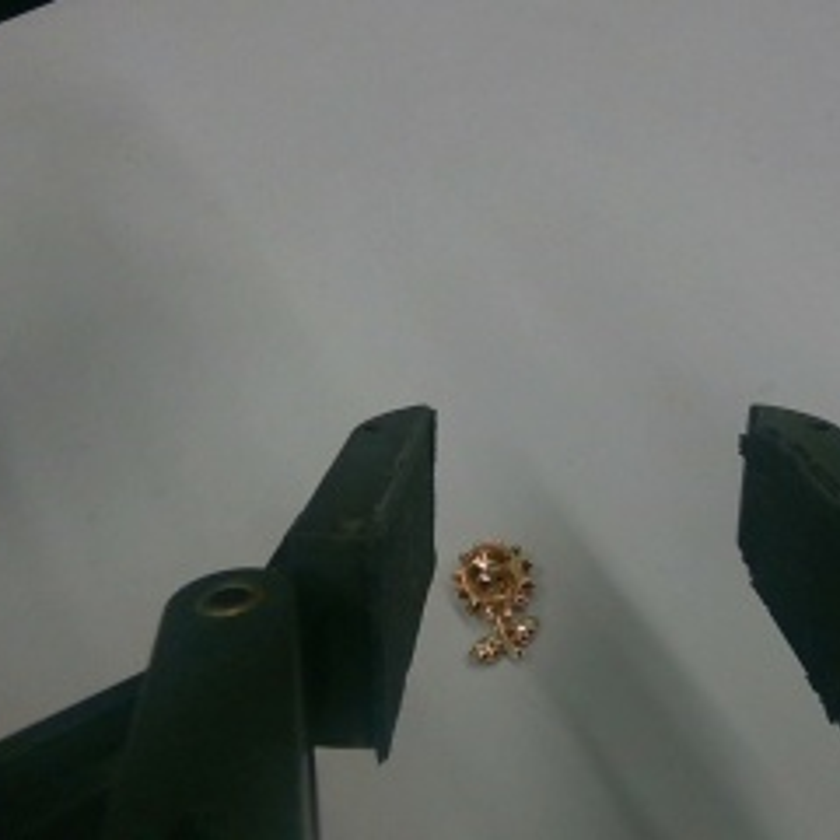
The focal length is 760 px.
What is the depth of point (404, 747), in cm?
12.9
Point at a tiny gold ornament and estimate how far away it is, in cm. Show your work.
Position in the image: (495, 600)
Edge pixels: (485, 542), (510, 655)
Size in the image = sqrt((510 - 485)**2 + (655 - 542)**2) = 116 px
True size ~ 2.1 cm
Depth = focal length * true size / size in the image = 760 * 2.1 / 116 = 13.8 cm
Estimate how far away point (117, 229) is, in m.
0.197
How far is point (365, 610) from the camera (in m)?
0.067
